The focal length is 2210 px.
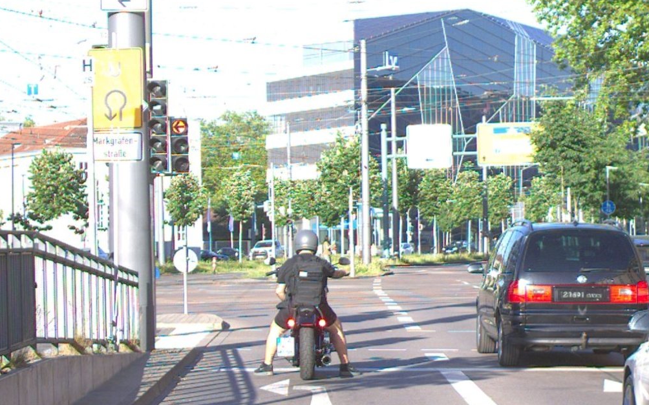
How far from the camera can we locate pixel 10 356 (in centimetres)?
1482

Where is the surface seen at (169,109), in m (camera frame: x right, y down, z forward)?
(-1.88, -1.12, 26.86)

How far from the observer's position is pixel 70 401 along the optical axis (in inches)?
662

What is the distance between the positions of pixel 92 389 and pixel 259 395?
3361 mm

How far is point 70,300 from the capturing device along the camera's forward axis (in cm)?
1819

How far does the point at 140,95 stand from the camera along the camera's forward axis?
2396 centimetres

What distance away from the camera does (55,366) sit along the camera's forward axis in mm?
16614

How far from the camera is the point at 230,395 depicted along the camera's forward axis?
849 inches

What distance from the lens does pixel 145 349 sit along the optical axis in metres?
25.5

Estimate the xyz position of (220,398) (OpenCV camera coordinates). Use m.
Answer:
(-1.00, 1.88, 21.41)

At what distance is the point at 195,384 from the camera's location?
23.4 metres

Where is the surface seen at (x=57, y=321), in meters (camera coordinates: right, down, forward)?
(-2.10, 0.94, 17.41)

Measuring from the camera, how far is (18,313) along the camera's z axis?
15276mm

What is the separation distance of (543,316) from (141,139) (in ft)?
16.5
